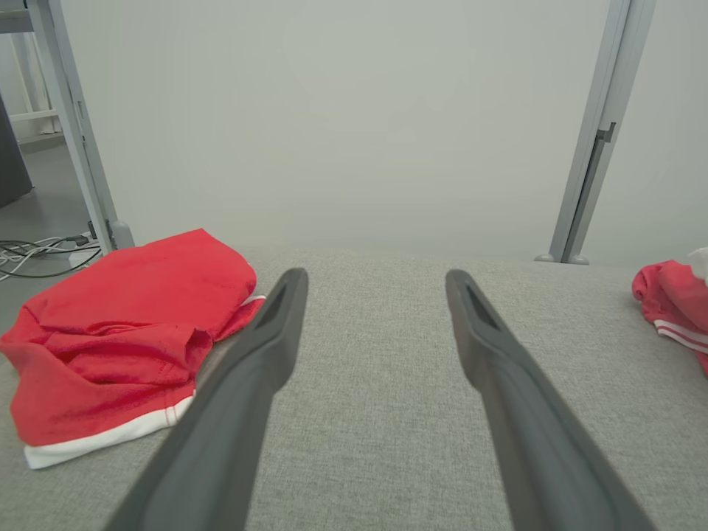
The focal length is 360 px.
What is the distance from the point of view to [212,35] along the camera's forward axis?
0.634m

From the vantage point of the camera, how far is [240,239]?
0.816 m

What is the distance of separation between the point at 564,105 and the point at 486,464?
597mm

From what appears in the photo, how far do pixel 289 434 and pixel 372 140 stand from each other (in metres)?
0.553

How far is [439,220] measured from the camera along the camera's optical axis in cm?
70.4

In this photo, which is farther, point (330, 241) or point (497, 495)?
point (330, 241)

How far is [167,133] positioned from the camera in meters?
0.741

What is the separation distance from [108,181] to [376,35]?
0.652 meters

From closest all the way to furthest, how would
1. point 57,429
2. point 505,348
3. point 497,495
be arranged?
point 505,348, point 497,495, point 57,429

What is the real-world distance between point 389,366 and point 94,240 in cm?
140.5

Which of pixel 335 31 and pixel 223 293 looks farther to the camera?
pixel 335 31

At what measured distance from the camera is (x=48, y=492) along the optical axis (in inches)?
7.98

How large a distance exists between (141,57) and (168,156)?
0.184 metres

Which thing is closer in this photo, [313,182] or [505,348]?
[505,348]

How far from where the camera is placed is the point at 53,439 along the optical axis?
21.4 centimetres

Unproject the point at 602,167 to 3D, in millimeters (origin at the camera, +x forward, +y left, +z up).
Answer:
(600, -445, 177)

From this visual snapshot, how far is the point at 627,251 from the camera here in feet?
2.161

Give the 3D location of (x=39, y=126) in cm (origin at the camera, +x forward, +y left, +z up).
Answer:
(269.7, 226.4, 100.4)

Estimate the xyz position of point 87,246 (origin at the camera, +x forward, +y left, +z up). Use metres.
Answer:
(1.277, 0.890, 0.064)

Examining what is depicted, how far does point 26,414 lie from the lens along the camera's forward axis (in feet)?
0.719

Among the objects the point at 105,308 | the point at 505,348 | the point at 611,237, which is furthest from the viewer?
the point at 611,237

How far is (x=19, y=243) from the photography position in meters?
1.319

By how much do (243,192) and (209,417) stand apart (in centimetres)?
75.2
